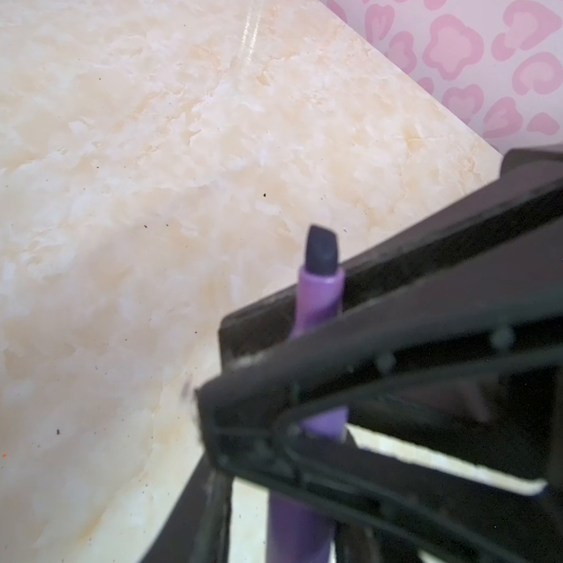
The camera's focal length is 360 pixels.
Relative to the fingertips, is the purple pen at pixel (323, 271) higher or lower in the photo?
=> Higher.
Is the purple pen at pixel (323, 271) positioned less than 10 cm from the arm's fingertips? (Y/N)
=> Y.
